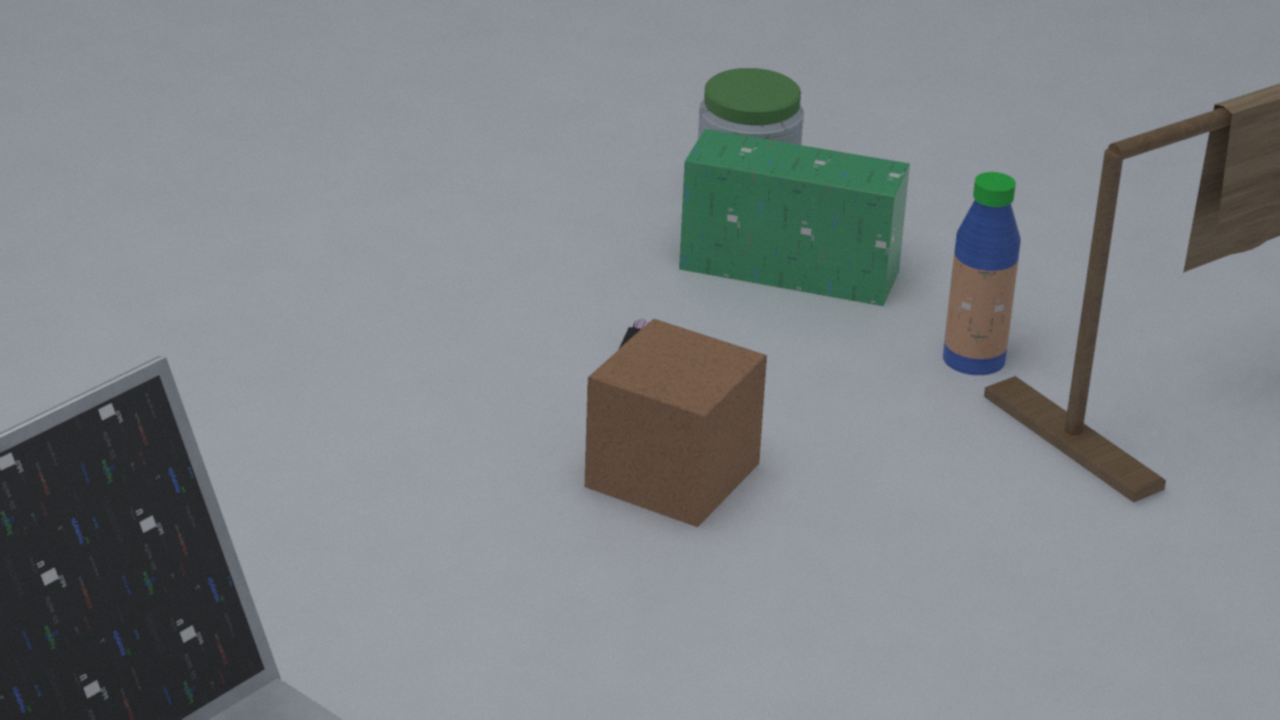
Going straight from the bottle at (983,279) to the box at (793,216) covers 0.18 metres.
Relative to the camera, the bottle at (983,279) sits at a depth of 1.97 metres.
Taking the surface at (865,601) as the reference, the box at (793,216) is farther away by 0.30 metres.
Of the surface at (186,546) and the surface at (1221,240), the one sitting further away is the surface at (1221,240).
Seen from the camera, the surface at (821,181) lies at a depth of 2.06 metres.
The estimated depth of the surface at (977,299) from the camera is 1.98 metres.
